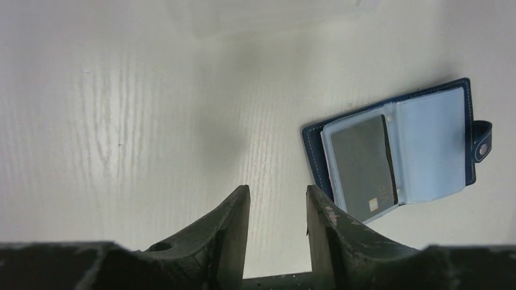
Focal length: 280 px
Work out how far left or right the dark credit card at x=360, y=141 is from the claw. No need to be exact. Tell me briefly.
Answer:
Estimate: 66mm right.
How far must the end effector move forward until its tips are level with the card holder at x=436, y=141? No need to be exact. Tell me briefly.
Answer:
87mm more.
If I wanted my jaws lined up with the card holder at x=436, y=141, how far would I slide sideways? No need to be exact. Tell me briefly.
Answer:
141mm right, roughly.
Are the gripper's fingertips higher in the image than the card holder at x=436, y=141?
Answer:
No.
